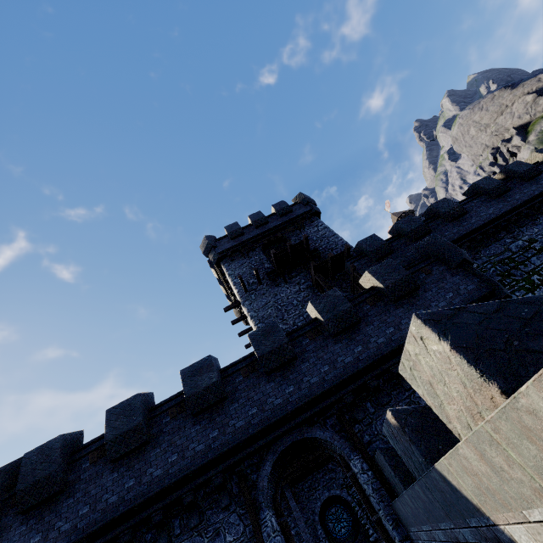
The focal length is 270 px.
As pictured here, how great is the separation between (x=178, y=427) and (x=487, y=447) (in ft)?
33.1

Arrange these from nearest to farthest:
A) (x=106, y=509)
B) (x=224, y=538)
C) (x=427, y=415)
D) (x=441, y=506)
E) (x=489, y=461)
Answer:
(x=489, y=461) < (x=441, y=506) < (x=427, y=415) < (x=224, y=538) < (x=106, y=509)

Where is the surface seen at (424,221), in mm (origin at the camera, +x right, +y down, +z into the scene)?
(10409, -3373, 18453)

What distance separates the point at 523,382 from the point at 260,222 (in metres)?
23.7

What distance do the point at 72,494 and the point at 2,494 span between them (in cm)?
278

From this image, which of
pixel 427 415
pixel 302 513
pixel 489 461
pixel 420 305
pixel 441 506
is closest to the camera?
pixel 489 461

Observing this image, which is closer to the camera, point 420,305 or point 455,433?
point 455,433

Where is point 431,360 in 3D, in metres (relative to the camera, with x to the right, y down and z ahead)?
(1.66, 0.92, 2.82)

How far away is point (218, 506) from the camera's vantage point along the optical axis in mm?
8367

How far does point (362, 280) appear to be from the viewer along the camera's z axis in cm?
1297

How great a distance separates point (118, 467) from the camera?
9.30 m

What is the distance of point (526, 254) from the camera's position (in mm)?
15461

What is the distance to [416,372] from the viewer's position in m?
3.25

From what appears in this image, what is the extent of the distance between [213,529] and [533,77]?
116 metres

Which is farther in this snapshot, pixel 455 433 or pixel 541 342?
pixel 455 433

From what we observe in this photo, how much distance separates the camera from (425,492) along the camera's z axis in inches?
161

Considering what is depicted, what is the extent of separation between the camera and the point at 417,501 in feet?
15.3

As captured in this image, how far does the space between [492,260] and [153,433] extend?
19173 mm

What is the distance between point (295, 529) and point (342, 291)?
1880 centimetres

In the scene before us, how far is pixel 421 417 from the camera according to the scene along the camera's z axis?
467cm

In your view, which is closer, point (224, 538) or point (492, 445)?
point (492, 445)

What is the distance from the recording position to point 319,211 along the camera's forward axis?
25359 mm

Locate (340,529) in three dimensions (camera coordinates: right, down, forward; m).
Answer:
(5.38, 20.05, 21.14)
